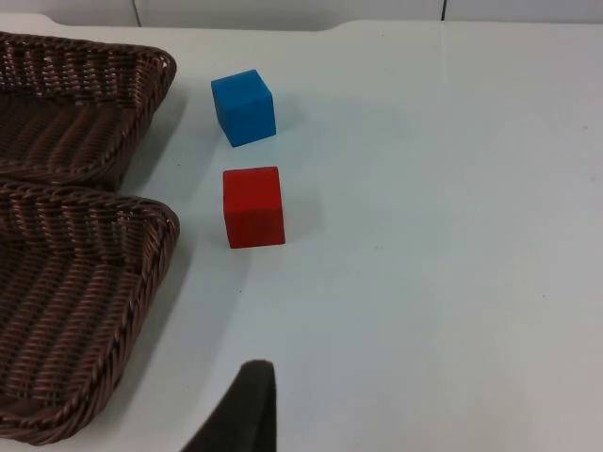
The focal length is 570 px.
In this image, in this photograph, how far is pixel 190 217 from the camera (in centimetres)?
52.3

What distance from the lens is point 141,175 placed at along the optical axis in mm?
563

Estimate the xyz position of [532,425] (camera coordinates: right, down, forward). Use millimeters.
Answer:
(155, 122, 387)

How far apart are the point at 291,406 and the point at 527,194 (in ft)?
0.954

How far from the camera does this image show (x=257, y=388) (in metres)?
0.100

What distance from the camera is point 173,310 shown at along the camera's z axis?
0.460 metres

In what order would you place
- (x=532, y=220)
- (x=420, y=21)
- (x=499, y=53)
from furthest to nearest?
(x=420, y=21) > (x=499, y=53) > (x=532, y=220)

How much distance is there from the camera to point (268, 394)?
0.324 feet

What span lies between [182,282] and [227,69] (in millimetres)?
308

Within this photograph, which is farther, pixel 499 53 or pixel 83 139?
pixel 499 53

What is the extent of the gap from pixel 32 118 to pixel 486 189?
46.3 cm

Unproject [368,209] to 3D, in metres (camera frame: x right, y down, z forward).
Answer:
(0.062, -0.030, 0.520)

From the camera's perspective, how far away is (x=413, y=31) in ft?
2.324

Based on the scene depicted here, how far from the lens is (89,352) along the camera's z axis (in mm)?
426

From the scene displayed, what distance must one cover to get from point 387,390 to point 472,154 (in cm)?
26.6

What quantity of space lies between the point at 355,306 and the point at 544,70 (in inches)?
15.10

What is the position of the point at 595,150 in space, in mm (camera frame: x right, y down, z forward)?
(284, -89, 558)

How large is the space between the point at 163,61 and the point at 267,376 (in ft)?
1.701

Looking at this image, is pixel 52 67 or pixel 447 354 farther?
pixel 52 67

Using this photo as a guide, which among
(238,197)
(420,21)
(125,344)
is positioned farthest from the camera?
(420,21)

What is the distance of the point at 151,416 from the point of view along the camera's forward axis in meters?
0.403

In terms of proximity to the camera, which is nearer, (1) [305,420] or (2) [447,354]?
(1) [305,420]

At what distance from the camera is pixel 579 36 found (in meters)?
0.686
